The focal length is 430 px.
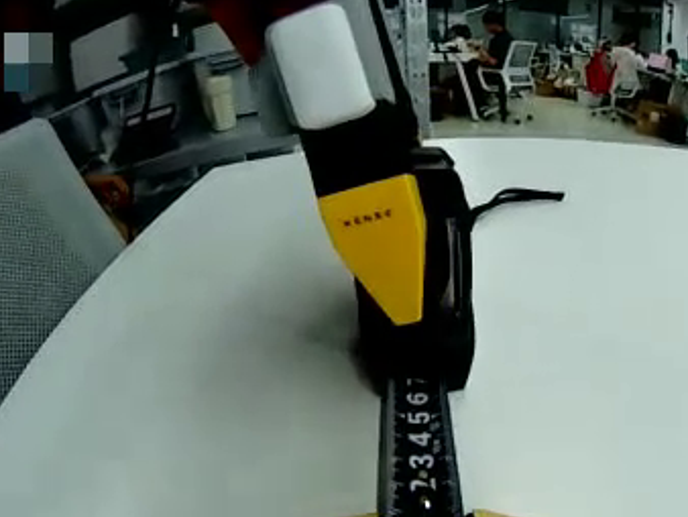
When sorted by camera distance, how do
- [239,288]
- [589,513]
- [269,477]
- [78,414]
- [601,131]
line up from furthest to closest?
[601,131]
[239,288]
[78,414]
[269,477]
[589,513]

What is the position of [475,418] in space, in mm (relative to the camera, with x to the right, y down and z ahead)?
(50, 62, 152)

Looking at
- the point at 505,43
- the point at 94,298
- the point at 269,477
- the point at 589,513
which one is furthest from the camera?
the point at 505,43

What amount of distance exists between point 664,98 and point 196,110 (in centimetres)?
463.7

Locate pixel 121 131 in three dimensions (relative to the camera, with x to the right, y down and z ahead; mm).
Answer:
(-747, -429, 1244)

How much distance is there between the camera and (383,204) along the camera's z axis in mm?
131

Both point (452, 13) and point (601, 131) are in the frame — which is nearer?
point (601, 131)

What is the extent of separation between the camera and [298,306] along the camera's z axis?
24.2 cm

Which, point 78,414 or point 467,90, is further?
point 467,90

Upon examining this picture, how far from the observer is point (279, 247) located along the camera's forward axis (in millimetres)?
314

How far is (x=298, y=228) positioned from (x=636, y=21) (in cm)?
647.2

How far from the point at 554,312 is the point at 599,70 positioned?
206.33 inches

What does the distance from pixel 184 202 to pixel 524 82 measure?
14.060 feet

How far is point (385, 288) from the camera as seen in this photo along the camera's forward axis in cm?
14.3

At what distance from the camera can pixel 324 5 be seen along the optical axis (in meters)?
0.11

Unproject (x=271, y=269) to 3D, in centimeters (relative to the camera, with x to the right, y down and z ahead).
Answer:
(-4.8, 0.7, 28.5)

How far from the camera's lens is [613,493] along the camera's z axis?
0.356ft

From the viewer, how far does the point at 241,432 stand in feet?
0.54

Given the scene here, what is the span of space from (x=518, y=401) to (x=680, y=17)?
21.055 feet

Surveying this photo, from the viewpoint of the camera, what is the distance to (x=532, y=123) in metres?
3.80

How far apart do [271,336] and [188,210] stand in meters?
0.26

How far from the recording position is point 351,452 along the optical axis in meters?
0.15

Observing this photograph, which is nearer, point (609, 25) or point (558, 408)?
point (558, 408)
